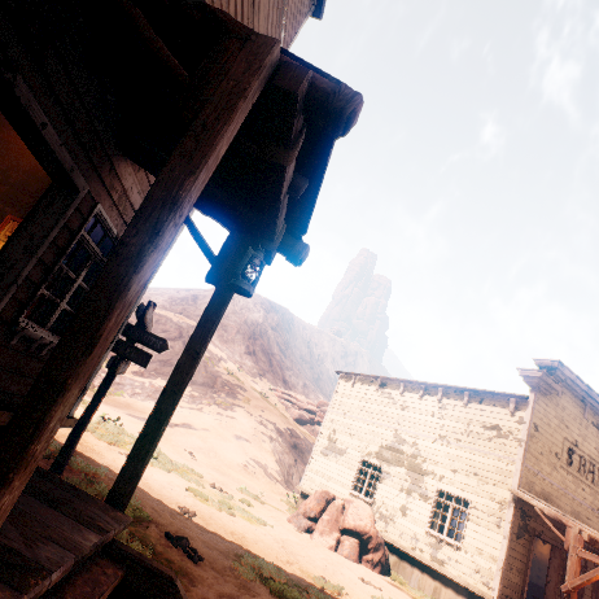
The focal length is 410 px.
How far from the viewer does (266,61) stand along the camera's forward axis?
2001mm

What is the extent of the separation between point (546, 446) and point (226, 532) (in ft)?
39.0

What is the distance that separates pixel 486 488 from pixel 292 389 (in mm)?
45990

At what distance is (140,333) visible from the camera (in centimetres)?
748

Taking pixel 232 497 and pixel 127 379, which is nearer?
pixel 232 497

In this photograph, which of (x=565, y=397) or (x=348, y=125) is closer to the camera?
(x=348, y=125)

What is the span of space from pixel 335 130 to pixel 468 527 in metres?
16.3

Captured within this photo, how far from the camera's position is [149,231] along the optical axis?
1640 millimetres

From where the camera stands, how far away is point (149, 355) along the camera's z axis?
294 inches

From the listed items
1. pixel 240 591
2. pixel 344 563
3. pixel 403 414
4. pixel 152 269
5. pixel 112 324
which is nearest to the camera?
pixel 112 324

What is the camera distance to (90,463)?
8.51 m

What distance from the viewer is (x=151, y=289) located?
70.1m

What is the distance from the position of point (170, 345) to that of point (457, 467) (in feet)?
113

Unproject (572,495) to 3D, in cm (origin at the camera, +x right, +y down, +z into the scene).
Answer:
(950, 685, 1648)

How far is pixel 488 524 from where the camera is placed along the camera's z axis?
1476 centimetres

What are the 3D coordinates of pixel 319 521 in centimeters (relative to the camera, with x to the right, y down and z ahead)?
(59, 775, 1546)

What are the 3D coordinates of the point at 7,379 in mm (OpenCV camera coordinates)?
(-3088, 838, 4140)

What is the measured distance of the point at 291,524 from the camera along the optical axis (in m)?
15.7

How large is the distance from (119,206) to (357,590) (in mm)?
10628

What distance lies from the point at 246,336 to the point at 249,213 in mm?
56520

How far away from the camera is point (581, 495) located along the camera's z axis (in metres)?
16.9

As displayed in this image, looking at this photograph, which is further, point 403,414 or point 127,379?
point 127,379

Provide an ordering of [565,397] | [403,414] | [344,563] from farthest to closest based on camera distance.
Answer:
[403,414] → [565,397] → [344,563]
